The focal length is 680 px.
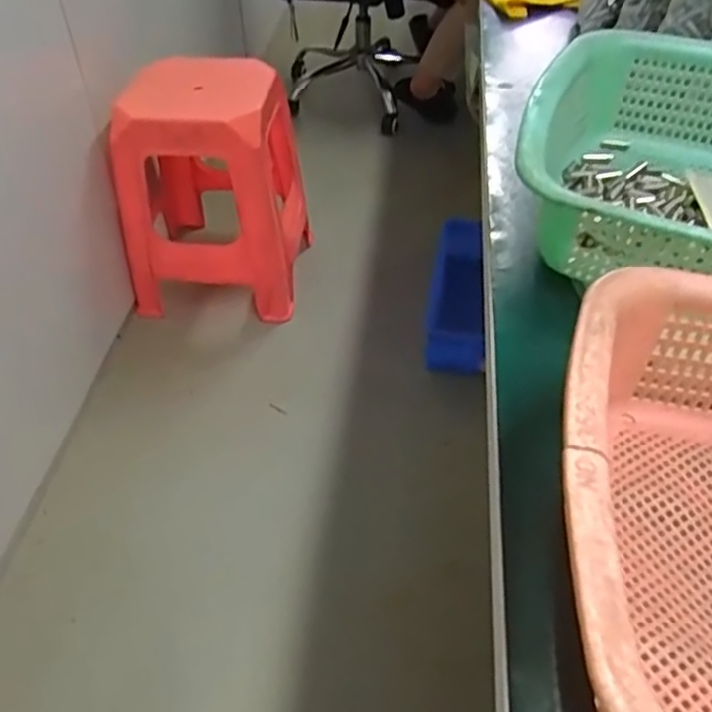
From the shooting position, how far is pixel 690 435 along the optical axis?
32.7 centimetres

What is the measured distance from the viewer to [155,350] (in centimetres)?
156.0

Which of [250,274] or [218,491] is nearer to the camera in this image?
[218,491]

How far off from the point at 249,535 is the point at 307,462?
169 mm

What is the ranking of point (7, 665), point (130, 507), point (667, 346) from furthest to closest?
point (130, 507) > point (7, 665) > point (667, 346)

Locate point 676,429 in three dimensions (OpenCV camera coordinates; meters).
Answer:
(0.154, 0.035, 0.328)

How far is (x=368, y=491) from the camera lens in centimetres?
123.8

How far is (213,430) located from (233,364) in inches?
7.26

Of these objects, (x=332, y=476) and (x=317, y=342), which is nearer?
(x=332, y=476)

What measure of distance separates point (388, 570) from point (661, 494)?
3.039 ft

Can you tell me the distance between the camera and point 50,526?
1.203 metres

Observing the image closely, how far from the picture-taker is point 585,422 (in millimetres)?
235

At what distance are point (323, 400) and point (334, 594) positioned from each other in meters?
0.381

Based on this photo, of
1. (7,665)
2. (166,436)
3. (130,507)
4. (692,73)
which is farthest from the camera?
(166,436)

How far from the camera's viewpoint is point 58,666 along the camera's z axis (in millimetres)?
1107

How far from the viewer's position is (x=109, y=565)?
119.2 cm

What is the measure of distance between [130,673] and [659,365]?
43.20 inches

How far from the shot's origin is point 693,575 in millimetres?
286

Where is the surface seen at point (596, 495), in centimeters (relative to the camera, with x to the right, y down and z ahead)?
(7.5, 4.4, 21.4)

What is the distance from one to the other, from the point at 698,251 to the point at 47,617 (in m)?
1.163

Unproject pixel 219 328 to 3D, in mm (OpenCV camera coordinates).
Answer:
(-315, -63, 1568)

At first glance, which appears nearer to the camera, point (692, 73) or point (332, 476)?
point (692, 73)

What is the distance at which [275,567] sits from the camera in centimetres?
121.7
